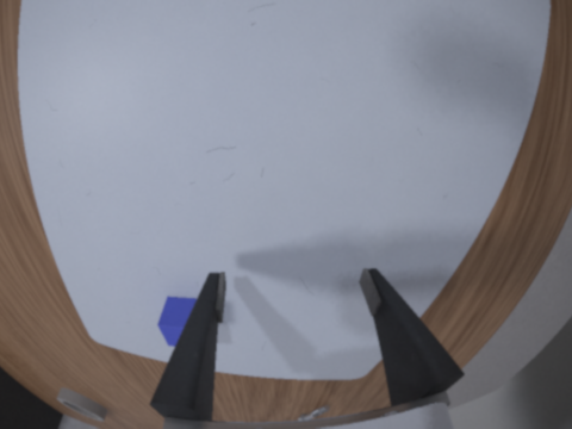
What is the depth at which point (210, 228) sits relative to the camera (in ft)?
0.378

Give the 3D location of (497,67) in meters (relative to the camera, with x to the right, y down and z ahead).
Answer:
(0.095, -0.063, 0.080)

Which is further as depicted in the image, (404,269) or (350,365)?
(350,365)

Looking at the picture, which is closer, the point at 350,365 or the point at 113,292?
the point at 113,292

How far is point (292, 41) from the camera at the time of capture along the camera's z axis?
3.06 inches

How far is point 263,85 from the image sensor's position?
8.5 centimetres

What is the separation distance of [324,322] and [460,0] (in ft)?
0.593

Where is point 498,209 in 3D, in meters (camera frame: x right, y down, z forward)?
(0.123, -0.003, 0.121)

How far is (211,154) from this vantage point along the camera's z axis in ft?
0.320

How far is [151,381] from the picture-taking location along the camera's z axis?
21.7 centimetres

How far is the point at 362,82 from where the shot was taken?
0.086 m

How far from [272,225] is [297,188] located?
2.0 centimetres

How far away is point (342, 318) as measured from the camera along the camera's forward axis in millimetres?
156

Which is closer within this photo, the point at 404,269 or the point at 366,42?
the point at 366,42

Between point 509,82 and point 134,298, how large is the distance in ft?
0.766

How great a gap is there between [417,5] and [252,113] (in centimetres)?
7.7

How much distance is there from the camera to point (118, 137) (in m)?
0.090
